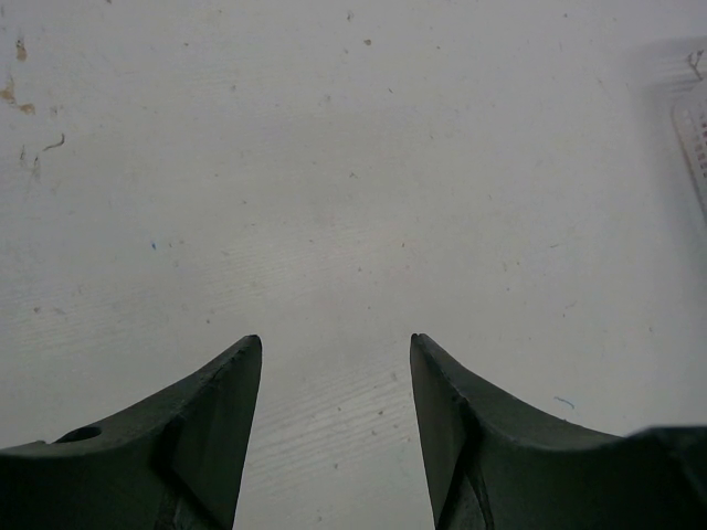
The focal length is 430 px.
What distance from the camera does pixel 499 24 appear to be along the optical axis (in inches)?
16.95

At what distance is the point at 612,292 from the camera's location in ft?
1.408

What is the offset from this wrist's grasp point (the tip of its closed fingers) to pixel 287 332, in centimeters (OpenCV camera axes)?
(-4.5, 2.3, 16.6)

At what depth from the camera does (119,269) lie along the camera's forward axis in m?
0.283

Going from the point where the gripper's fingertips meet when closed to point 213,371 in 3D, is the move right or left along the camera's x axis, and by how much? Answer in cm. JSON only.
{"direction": "left", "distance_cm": 2.8}

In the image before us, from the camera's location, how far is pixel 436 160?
380 mm

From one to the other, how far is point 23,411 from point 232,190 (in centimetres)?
18.9

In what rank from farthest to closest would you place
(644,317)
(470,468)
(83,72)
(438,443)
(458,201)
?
(644,317) → (458,201) → (83,72) → (438,443) → (470,468)

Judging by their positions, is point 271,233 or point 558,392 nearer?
point 271,233

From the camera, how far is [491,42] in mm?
423

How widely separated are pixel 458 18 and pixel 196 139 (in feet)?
0.923

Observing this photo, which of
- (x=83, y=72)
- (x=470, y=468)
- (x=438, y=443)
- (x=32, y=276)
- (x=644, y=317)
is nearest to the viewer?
(x=470, y=468)

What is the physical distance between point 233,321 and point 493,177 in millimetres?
264

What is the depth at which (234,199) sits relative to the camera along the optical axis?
0.316 meters

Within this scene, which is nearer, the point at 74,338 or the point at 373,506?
the point at 74,338

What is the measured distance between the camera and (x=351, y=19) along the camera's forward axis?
0.373 meters

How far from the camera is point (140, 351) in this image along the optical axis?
0.280m

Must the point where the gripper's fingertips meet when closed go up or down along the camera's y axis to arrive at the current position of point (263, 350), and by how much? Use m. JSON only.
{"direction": "down", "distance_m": 0.034}

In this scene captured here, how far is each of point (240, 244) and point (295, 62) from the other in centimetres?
15.9

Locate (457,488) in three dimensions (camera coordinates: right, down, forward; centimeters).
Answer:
(1.9, 4.4, 8.5)

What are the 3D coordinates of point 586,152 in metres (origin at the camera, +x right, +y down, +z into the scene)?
(0.235, -0.120, 0.445)

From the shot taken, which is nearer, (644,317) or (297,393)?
(297,393)

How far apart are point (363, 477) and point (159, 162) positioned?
0.891 ft

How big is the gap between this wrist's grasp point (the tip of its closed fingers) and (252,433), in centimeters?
18.5

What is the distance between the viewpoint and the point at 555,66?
0.448m

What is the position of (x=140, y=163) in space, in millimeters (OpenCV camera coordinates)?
(-153, -73, 297)

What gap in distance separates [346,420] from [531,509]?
10.89 inches
